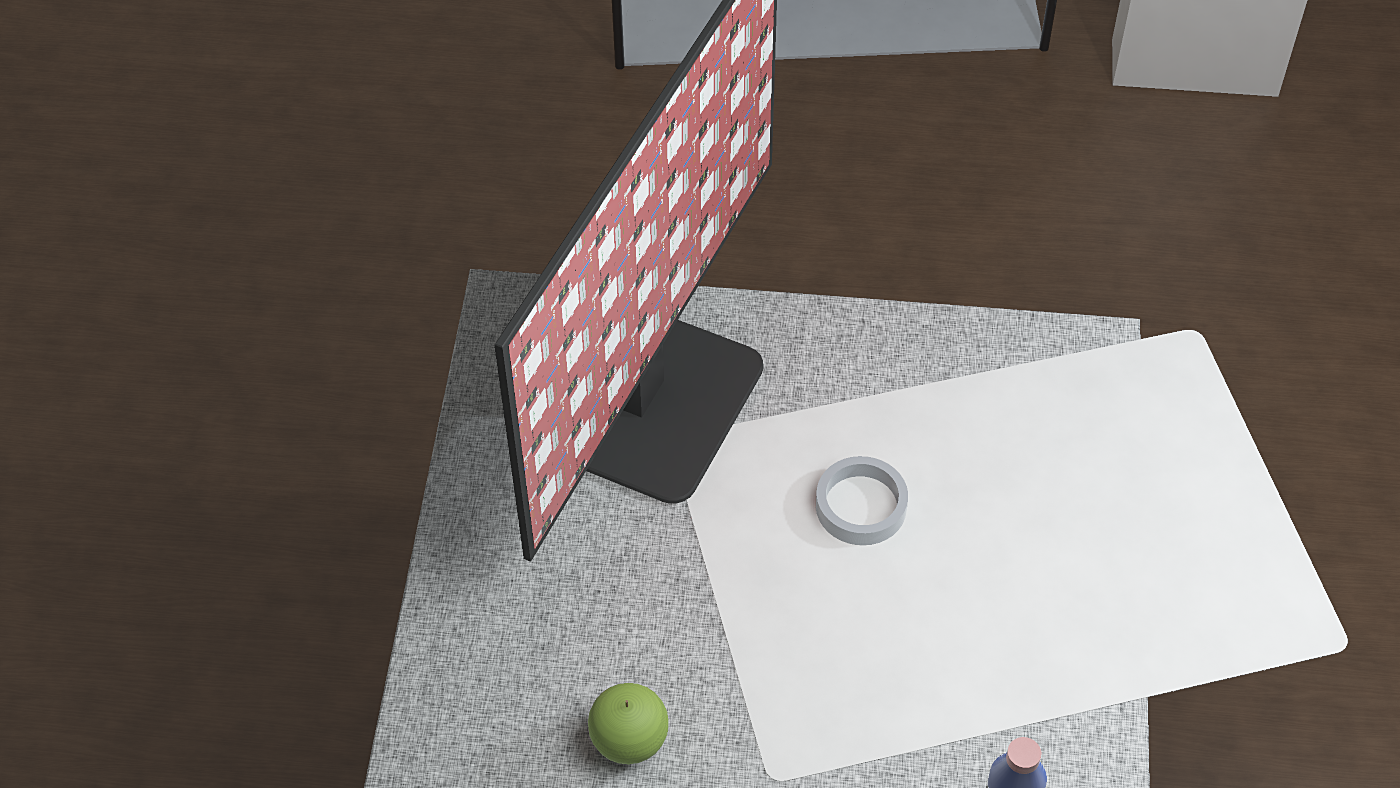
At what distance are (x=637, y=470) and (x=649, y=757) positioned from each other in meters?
0.342

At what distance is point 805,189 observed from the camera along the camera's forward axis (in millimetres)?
3642

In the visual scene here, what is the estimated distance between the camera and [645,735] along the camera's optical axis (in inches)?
82.51

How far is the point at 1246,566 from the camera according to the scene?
7.441ft

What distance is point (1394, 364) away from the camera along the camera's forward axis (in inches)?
134.95

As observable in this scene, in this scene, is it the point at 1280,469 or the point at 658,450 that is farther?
the point at 1280,469

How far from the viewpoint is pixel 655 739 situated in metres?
2.103

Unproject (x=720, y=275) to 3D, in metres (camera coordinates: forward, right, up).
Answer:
(3.538, 0.033, 0.191)

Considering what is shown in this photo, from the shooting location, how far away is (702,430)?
2.358 m

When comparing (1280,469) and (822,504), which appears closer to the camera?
(822,504)

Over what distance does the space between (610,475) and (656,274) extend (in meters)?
0.247

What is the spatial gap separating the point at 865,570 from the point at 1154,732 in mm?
964

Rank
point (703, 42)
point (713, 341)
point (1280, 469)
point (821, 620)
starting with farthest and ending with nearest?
point (1280, 469) > point (713, 341) > point (821, 620) > point (703, 42)

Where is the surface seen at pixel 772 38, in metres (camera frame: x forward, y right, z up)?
(2.278, 0.075, 0.368)

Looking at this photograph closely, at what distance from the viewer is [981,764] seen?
2.142 meters

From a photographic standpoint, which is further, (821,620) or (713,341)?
(713,341)

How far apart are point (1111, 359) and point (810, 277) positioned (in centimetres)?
115.5

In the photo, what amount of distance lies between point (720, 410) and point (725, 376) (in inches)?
1.80

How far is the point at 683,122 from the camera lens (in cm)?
210.4

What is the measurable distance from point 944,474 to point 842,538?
13.9 centimetres

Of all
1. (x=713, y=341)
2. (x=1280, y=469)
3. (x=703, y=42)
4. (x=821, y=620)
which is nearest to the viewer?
(x=703, y=42)

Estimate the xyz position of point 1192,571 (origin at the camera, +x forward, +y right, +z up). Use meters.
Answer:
(2.265, 0.507, -0.183)

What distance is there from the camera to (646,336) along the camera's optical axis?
2.243 m
